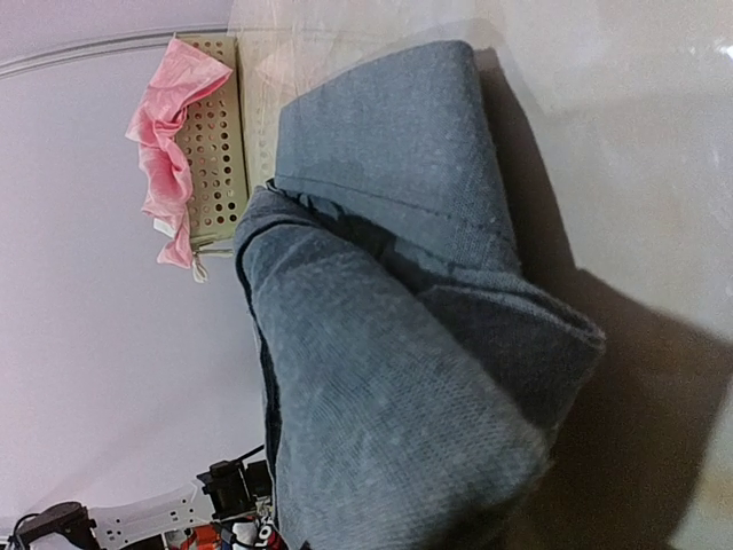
Operator: Taking depth into account, what's the distance between the point at column 369, row 40 and the point at column 202, row 187, in centimeters? Reply in plain English.
Robot: ~36.8cm
Operator: For my depth test, please say which of the point at column 536, row 210 and the point at column 165, row 474 is the farther object. Reply in plain English.
Robot: The point at column 165, row 474 is deeper.
Operator: Which is farther away in this picture, the point at column 517, row 159 or the point at column 328, row 173? Reply in plain English.
Robot: The point at column 328, row 173, it's more distant.
